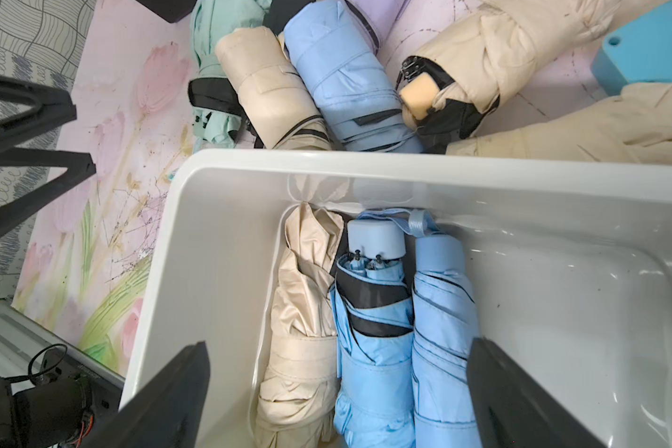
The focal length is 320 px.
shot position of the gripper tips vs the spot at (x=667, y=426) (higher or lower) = Higher.
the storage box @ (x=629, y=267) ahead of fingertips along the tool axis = 100 mm.
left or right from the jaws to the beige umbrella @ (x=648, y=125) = Right.
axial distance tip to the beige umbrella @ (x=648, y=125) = 112 mm.
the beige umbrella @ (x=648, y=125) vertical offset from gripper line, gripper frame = Up: 33 mm.
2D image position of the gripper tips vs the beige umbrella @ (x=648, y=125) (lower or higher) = Lower.
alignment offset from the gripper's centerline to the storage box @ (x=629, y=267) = Right: 191 mm, then down: 52 mm.
